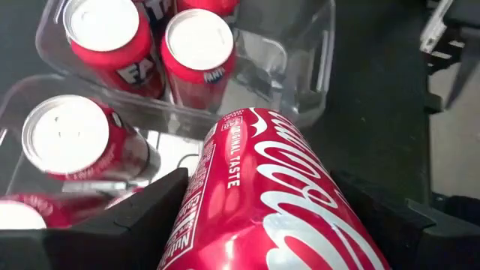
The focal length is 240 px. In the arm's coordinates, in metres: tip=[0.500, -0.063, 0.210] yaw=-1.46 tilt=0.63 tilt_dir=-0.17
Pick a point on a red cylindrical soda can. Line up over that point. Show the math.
Red cylindrical soda can: pixel (277, 202)
Spot straight below the gripper: (264, 180)
Offset right in the picture: about -0.010 m, after correcting for the viewing angle (in raw pixels, the point is right of the landing spot)
Offset up in the picture: about -0.010 m
Picture right, in the arm's axes = (cos(yaw), sin(yaw)) = (cos(-1.46), sin(-1.46)) = (0.111, -0.994)
Picture up, in the arm's axes = (-sin(yaw), cos(yaw)) = (0.994, 0.111)
Move = offset right * picture right + offset up * picture up = -0.010 * (0.111, -0.994) + (-0.010) * (0.994, 0.111) = (-0.011, 0.009) m
Goal = tip + move = (0.500, -0.063) + (-0.011, 0.009) = (0.489, -0.054) m
Length of the move = sqrt((-0.011)^2 + 0.009^2) = 0.014 m
Lined up to begin with (within 0.02 m)? 0.014 < 0.02, so yes
